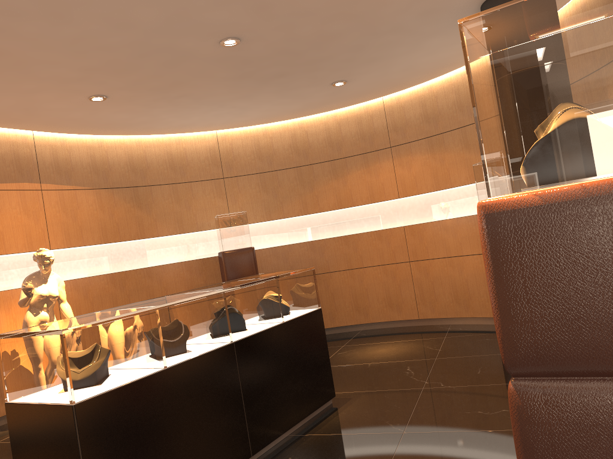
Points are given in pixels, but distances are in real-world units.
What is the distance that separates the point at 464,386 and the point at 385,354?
1721 mm

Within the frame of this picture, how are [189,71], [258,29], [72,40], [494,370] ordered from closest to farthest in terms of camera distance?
[72,40]
[258,29]
[494,370]
[189,71]

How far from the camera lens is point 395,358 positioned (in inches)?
234

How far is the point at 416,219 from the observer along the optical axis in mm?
7485

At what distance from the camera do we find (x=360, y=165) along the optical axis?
785 centimetres

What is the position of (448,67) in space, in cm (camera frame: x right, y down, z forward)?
(176, -201, 660)

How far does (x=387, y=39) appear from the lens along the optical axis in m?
5.25

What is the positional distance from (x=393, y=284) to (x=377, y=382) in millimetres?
2733

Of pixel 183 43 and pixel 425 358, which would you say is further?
pixel 425 358

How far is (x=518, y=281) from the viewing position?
138 cm

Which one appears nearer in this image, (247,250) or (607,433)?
(607,433)

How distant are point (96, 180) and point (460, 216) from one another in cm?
490

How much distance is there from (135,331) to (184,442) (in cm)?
75

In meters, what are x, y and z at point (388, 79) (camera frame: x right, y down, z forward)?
(1.03, -1.89, 6.70)

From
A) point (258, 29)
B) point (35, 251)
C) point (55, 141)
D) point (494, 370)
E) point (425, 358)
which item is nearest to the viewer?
point (258, 29)

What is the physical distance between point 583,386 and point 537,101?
73cm

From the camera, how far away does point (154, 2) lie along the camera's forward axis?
3.77 metres

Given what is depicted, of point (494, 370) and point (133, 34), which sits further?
point (494, 370)

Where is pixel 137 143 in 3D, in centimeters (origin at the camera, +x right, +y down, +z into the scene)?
(-241, -122, 756)

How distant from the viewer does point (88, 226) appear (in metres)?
6.98

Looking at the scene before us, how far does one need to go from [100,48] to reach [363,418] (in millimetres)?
3698

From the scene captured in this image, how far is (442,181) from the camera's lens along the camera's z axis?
23.6ft

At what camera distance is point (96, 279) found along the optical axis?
695 cm
